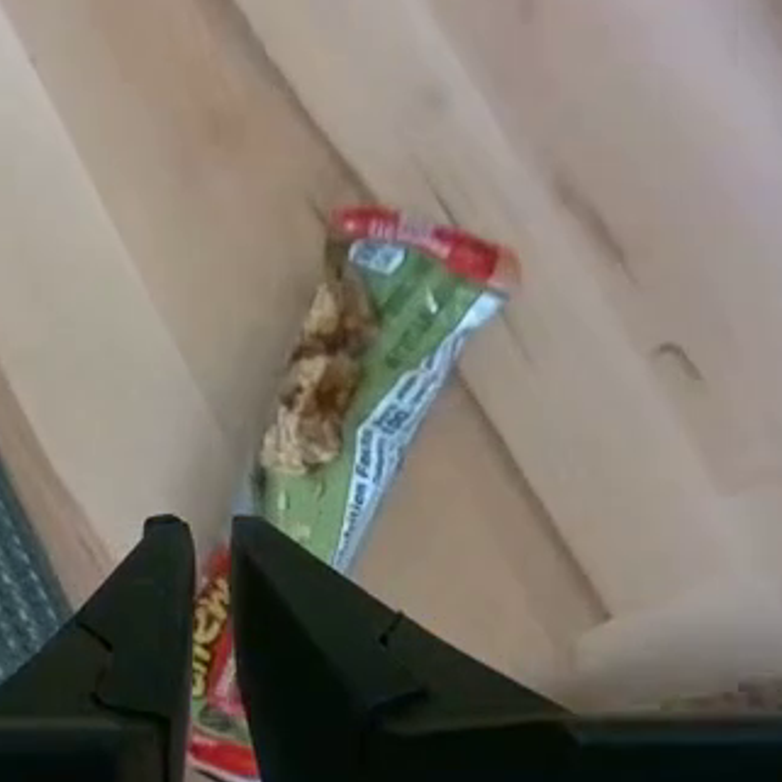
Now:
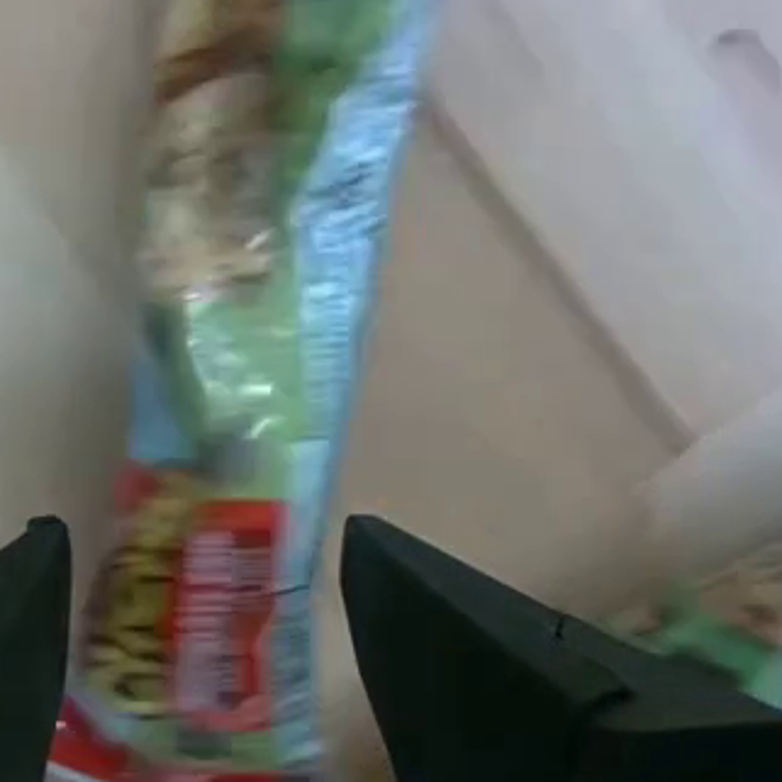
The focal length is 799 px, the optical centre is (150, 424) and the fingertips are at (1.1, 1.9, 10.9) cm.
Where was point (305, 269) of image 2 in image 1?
[356, 464]
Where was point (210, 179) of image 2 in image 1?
[313, 406]
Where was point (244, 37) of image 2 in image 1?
[351, 336]
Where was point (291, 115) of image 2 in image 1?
[370, 381]
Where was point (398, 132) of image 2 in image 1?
[430, 398]
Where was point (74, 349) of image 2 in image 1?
[209, 487]
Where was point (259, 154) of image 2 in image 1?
[345, 400]
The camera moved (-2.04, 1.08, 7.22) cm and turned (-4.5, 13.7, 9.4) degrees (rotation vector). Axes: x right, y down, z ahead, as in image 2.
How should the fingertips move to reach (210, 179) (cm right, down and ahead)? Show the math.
In image 1: (313, 406)
Lens distortion: small
With the camera's turn undone = (313, 406) rotated by (4.5, -13.7, -9.4) degrees = (111, 333)
Disparity in y = 333 − 179 = 154 px
Pixels from centre = 333 − 424 = -91 px
Depth = (focal length × move down − pixels from centre × move ahead) ÷ disparity = (799 × 1.08 − (-91) × 7.22) ÷ 154 = (862.92 − (-657.02)) ÷ 154 = 1519.94 ÷ 154 = 9.9 cm
Right of the camera = (x − centre x) × depth ÷ focal length = (210 − 150) × 9.9 ÷ 799 = 0.7 cm
Down from the camera = (y − centre y) × depth ÷ focal length = (179 − 424) × 9.9 ÷ 799 = -3.0 cm
Offset = (right, down, depth) − fingertips = (0.7, -3.0, 9.9) − (1.1, 1.9, 10.9) = (-0.4, -4.9, -1.0) cm
Is that point where the fingertips would close? no
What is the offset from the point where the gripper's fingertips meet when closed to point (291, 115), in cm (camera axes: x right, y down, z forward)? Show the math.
In image 1: (370, 381)
Lens distortion: small
With the camera's turn undone = (370, 381) rotated by (4.5, -13.7, -9.4) degrees = (161, 301)
Disparity in y = 301 − 115 = 186 px
Pixels from centre = 301 − 424 = -123 px
Depth = (focal length × move down − pixels from centre × move ahead) ÷ disparity = (799 × 1.08 − (-123) × 7.22) ÷ 186 = (862.92 − (-888.06)) ÷ 186 = 1750.98 ÷ 186 = 9.4 cm
Right of the camera = (x − centre x) × depth ÷ focal length = (291 − 150) × 9.4 ÷ 799 = 1.7 cm
Down from the camera = (y − centre y) × depth ÷ focal length = (115 − 424) × 9.4 ÷ 799 = -3.6 cm
Offset = (right, down, depth) − fingertips = (1.7, -3.6, 9.4) − (1.1, 1.9, 10.9) = (0.6, -5.5, -1.5) cm
Is that point where the fingertips would close? no
